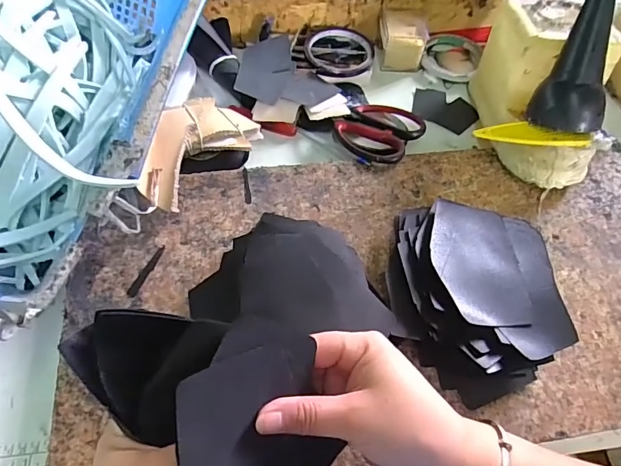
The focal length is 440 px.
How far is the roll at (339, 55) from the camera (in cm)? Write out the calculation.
Edges: (304, 52), (374, 52)
Actual size ≈ 9.2 cm
Size in the image = 374 - 304 = 70 px
Depth = focal length × actual size / size in the image = 440 × 9.2 / 70 = 57.8 cm
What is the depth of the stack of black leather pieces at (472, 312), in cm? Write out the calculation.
Edges: (436, 199), (506, 394)
Actual size ≈ 18.2 cm
Size in the image = √((506 - 436)² + (394 - 199)²) = 207 px
Depth = focal length × actual size / size in the image = 440 × 18.2 / 207 = 38.7 cm
